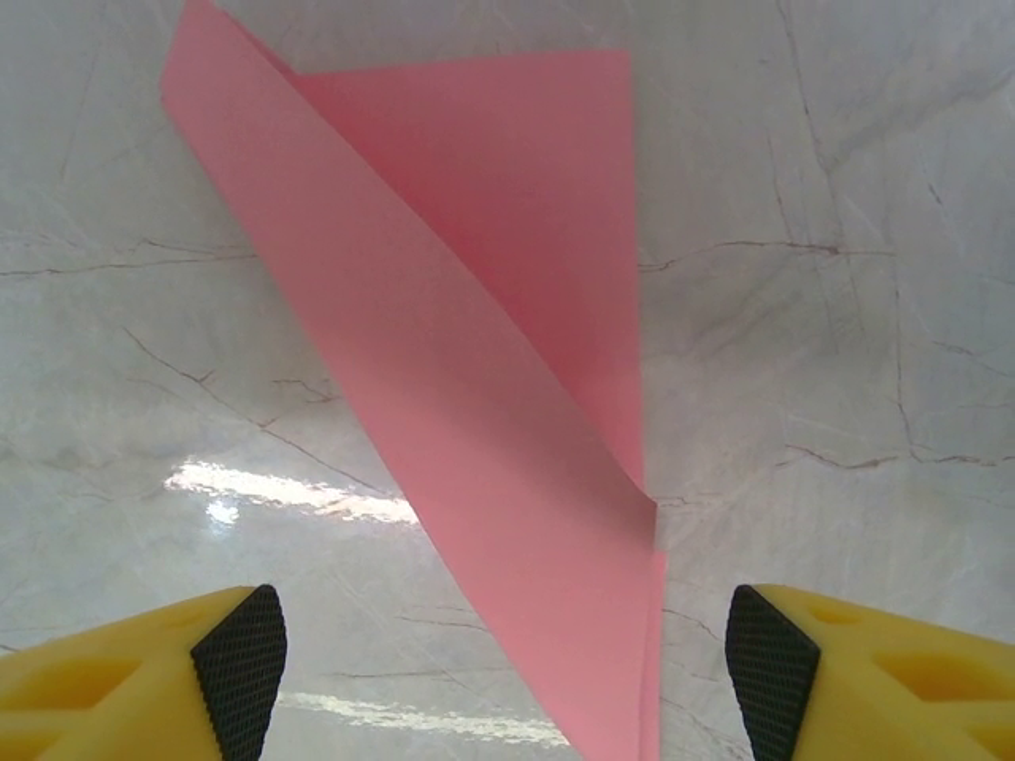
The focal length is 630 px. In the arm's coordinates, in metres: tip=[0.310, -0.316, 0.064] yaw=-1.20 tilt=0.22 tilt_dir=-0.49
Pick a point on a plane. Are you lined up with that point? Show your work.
Plane: at (476, 381)
Spot straight below the gripper: (467, 485)
Error right in the image ≈ 0.003 m
Error up in the image ≈ 0.024 m
Image right, in the arm's axes = (cos(yaw), sin(yaw)) = (cos(-1.20), sin(-1.20)) = (0.362, -0.932)
Image up, in the arm's axes = (-sin(yaw), cos(yaw)) = (0.932, 0.362)
Move = error right × image right + error up × image up = 0.003 × (0.362, -0.932) + 0.024 × (0.932, 0.362) = (0.023, 0.006) m
Target = tip + move = (0.310, -0.316) + (0.023, 0.006) = (0.333, -0.310) m
Length of the move = √(0.023² + 0.006²) = 0.024 m
Lined up (within 0.02 m)? 0.024 ≥ 0.02, so no
